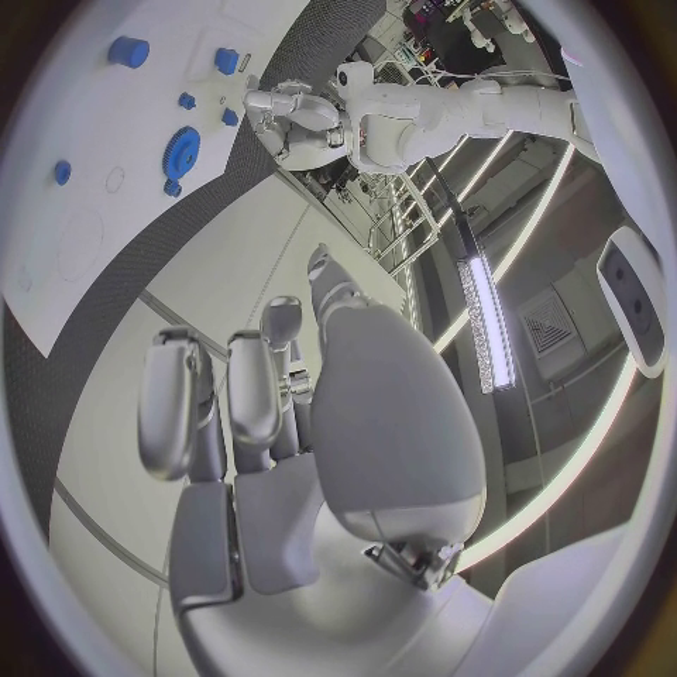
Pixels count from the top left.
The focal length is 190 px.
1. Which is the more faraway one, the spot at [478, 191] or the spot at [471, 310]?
The spot at [478, 191].
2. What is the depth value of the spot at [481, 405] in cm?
175.8 centimeters.
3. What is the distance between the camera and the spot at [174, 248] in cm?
32.4 centimeters.
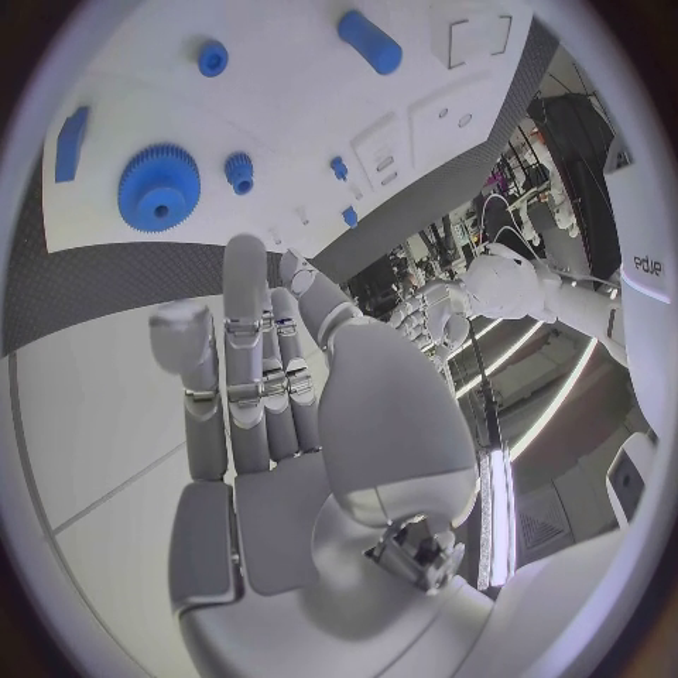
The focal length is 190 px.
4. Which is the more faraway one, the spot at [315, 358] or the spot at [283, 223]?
The spot at [315, 358].
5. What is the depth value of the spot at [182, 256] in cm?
17.7 centimeters.
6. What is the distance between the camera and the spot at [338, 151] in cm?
16.1 centimeters.
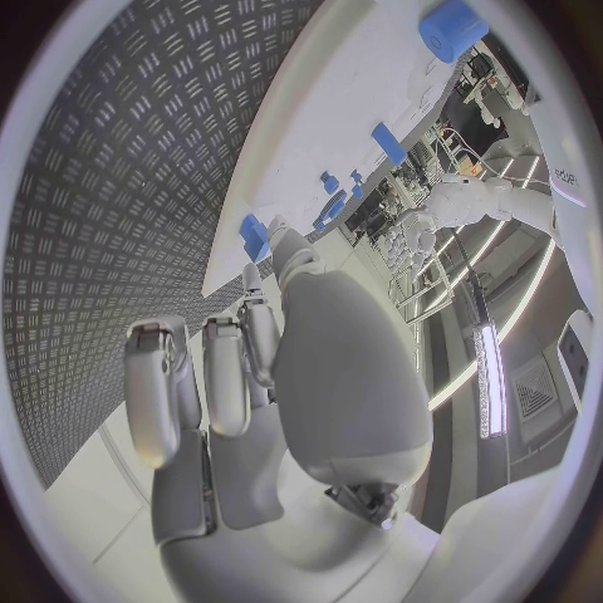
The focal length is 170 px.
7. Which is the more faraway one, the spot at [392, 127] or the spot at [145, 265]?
The spot at [392, 127].
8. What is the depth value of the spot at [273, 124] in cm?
6.6 centimeters.
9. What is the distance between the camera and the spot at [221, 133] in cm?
6.2 centimeters.
